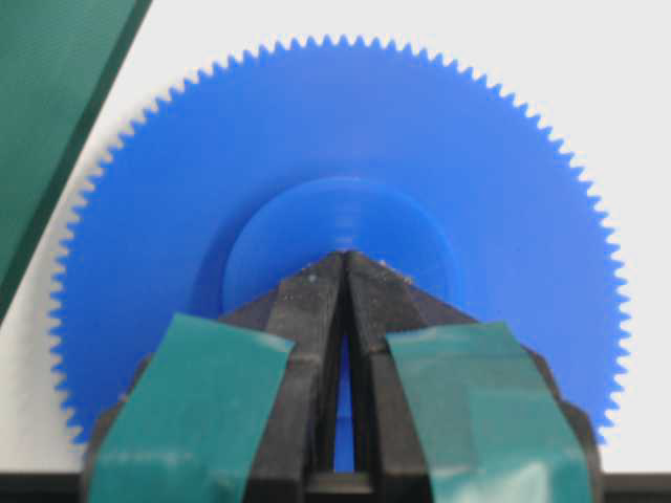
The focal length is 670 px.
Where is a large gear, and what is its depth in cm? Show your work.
Location: (238, 182)
Opposite edges: (66, 243), (604, 228)
Apparent span = sqrt((604 - 66)^2 + (243 - 228)^2) = 538 px
True span: about 13.0 cm
Depth = focal length * true span / apparent span = 670 * 13.0 / 538 = 16.2 cm
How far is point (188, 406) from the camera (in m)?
0.071
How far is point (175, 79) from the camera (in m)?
0.159
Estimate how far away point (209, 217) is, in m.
0.162
